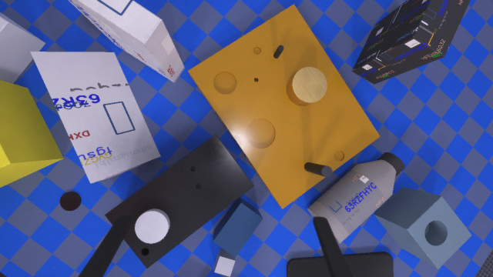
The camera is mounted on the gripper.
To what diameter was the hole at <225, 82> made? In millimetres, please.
30 mm
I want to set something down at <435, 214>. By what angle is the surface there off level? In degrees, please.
0°
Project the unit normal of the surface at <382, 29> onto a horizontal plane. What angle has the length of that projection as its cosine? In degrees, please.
0°
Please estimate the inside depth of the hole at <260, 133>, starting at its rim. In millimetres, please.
5 mm
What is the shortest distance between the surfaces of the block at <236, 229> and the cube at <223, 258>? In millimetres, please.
11 mm
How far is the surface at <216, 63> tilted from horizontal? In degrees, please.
0°
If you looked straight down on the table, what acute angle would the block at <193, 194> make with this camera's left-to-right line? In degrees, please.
37°
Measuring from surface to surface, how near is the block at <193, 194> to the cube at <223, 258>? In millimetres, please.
49 mm
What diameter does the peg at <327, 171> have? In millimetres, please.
12 mm
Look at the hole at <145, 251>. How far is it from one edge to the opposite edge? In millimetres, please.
8 mm
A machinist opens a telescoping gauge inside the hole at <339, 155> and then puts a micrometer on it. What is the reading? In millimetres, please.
15 mm
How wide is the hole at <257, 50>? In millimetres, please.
10 mm
